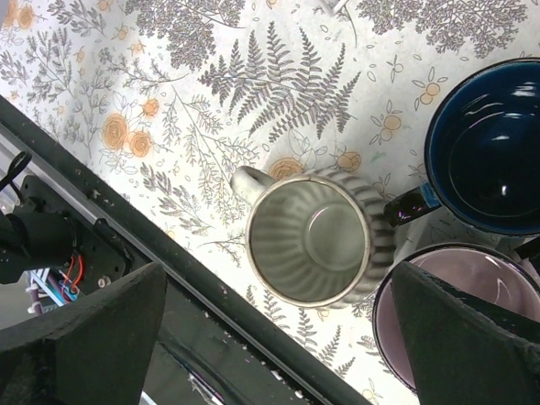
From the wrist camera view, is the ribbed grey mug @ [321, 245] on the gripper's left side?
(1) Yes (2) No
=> 2
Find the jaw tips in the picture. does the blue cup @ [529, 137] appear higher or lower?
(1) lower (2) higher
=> 2
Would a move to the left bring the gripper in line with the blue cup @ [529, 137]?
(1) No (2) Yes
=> 1
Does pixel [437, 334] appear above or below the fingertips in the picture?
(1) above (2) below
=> 2
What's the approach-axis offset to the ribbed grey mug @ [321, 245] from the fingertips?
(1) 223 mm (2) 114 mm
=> 2
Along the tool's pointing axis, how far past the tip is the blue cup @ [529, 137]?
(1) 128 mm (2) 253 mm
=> 1
